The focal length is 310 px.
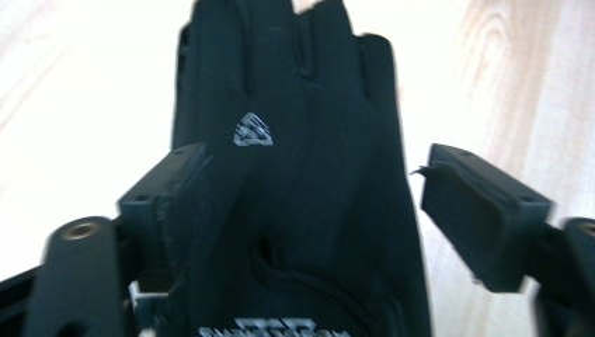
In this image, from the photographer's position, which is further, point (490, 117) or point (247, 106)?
point (490, 117)

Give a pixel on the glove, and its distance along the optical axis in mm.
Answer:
(309, 127), 143 mm

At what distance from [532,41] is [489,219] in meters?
0.18

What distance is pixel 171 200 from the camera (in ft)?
0.24

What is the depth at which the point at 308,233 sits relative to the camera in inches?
4.83

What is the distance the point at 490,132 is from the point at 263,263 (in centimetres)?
14.5

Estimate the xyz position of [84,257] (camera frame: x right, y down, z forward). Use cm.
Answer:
(-4.2, 1.8, 6.0)

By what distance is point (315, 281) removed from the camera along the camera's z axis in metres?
0.11

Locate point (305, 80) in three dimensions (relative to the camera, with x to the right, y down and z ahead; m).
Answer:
(0.004, -0.045, 0.155)

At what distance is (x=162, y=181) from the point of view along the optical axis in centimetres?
7.7

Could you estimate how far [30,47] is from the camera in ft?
0.55

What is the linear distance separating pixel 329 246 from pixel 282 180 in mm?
34

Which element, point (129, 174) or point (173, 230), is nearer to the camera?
point (173, 230)

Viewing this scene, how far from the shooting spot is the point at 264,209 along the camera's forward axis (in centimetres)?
12.6

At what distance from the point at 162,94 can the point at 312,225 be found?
0.11 meters

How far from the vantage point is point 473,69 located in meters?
0.18

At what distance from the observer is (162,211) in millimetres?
70

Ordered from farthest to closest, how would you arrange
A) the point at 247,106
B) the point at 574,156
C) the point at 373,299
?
the point at 574,156 > the point at 247,106 > the point at 373,299
